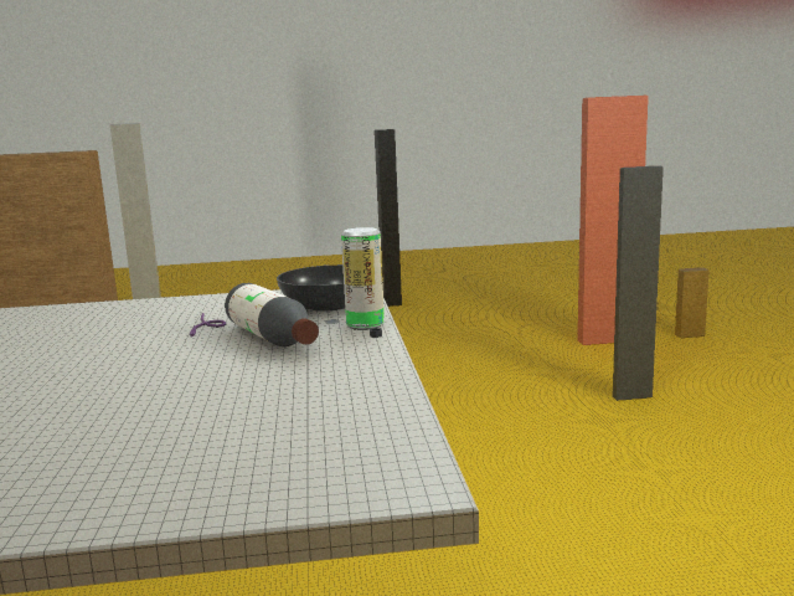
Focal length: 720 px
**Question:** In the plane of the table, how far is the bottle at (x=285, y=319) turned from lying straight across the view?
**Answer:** 56°

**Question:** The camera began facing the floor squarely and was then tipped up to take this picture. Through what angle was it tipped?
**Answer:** 76°

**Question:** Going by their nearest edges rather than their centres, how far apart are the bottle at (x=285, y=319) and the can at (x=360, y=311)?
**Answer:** 0.068 metres

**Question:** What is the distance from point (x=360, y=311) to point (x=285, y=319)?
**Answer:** 0.124 metres

